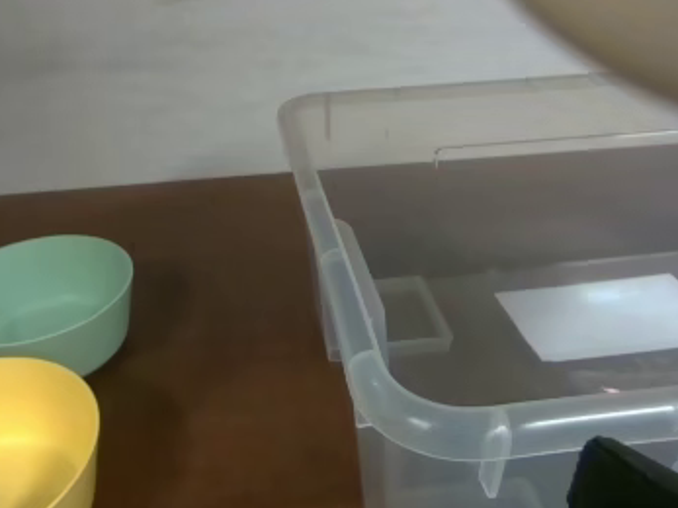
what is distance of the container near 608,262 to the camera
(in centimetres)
44.3 cm
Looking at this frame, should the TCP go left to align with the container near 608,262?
no
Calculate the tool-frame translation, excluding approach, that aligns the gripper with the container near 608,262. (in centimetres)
right: 23.2 cm and down: 13.0 cm
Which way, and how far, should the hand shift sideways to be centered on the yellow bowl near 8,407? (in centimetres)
left: 13.5 cm
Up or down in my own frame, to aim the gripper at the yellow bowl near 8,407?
down
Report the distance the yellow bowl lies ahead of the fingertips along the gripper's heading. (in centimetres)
17.9 cm
